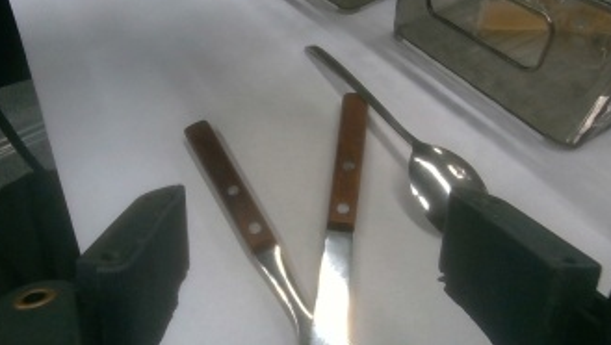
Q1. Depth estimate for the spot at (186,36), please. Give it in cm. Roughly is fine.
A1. 32cm

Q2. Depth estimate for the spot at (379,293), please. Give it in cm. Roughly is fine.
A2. 18cm

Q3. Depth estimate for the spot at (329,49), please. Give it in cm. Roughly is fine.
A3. 30cm

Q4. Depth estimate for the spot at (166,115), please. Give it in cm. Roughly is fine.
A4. 26cm

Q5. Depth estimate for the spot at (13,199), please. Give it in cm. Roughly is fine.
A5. 31cm

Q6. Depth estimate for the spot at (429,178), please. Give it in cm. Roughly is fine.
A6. 21cm

